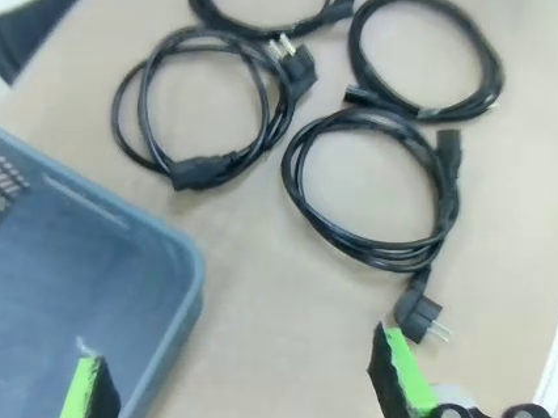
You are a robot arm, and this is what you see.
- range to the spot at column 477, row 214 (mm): 422
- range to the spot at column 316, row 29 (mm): 459
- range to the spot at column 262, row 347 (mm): 376
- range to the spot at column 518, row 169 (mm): 438
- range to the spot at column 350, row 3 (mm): 465
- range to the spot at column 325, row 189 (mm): 418
